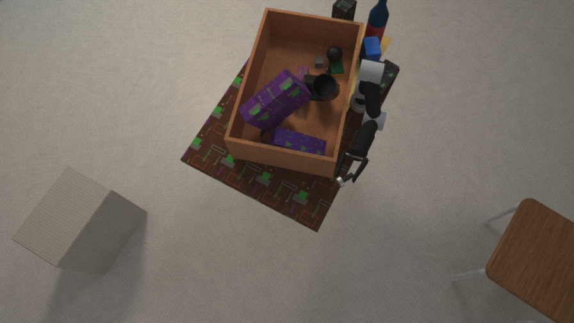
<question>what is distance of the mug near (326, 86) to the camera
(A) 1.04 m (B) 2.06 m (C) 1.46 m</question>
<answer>C</answer>
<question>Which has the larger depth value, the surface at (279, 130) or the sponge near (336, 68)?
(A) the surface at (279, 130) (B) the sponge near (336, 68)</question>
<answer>B</answer>
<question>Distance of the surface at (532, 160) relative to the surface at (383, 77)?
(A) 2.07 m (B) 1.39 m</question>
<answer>B</answer>
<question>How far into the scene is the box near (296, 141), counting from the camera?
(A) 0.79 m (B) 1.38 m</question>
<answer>B</answer>
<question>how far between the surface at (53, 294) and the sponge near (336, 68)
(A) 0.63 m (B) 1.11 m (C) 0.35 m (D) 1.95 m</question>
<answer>D</answer>
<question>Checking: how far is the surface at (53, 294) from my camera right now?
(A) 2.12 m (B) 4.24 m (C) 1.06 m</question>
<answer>A</answer>
